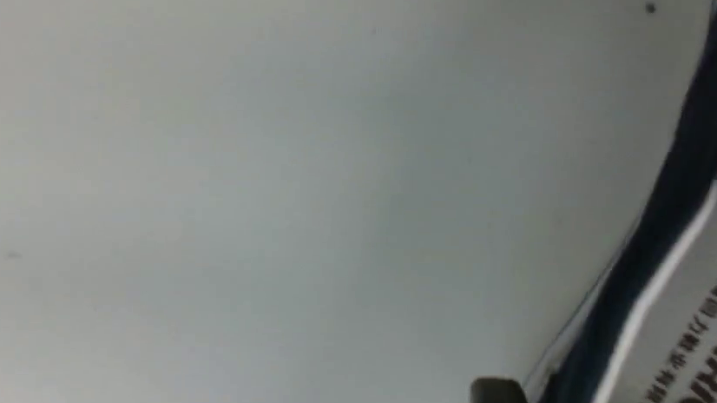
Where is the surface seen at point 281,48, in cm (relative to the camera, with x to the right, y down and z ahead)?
(-2.3, -4.6, 24.2)

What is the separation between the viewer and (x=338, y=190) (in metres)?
0.244

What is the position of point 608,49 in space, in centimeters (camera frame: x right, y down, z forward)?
(7.2, -4.4, 22.9)

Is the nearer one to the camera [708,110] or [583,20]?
[708,110]

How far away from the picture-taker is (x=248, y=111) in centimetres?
24.5

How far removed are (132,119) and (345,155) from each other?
0.068 meters

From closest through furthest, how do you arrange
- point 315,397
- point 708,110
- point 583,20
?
point 708,110, point 583,20, point 315,397

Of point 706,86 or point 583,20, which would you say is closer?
point 706,86

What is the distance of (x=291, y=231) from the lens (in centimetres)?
24.7

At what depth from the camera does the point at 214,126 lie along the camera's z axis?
0.811 feet

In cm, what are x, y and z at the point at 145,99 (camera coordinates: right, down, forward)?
(-6.6, -3.1, 24.9)

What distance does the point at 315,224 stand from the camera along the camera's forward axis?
246 mm

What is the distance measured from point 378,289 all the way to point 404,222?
0.90 inches

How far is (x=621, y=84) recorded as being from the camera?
0.229m

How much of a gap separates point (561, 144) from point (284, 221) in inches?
3.44

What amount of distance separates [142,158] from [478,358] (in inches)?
4.82

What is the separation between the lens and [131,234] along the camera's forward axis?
10.00 inches

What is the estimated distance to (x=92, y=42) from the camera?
0.821 ft

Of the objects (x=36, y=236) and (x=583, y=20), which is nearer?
(x=583, y=20)

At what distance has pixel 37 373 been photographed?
10.35 inches

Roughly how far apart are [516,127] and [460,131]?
0.054 ft

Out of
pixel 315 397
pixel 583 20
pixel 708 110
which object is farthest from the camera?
pixel 315 397

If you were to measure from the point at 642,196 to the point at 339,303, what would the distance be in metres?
0.097
